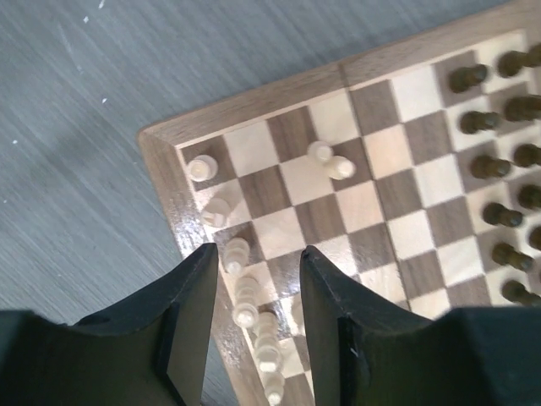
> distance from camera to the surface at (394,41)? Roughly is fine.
~10 in
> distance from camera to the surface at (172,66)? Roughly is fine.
~10 in
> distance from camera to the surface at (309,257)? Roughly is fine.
~5 in
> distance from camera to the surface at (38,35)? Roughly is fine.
~10 in
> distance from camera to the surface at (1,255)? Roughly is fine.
~11 in
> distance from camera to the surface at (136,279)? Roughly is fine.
~11 in
